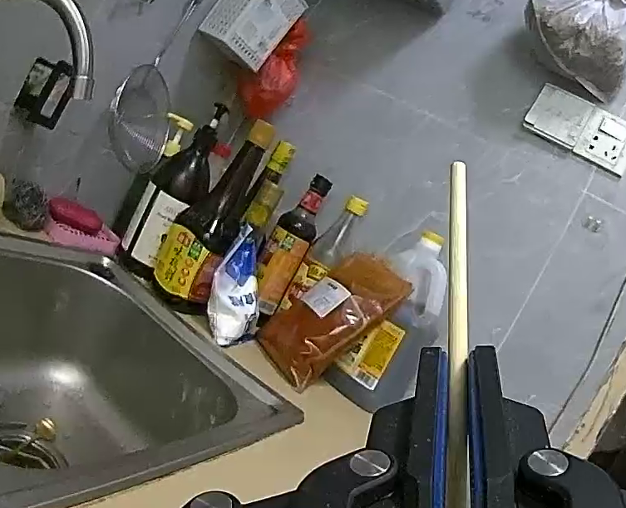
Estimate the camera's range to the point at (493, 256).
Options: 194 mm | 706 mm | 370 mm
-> 706 mm
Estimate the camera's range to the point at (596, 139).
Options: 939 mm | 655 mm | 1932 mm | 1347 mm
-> 655 mm
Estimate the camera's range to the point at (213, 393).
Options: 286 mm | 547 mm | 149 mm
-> 547 mm
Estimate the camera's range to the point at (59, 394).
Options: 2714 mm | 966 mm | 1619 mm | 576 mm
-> 576 mm
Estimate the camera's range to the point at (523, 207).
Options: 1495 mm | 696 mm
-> 696 mm
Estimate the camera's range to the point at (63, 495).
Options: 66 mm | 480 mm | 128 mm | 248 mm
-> 248 mm
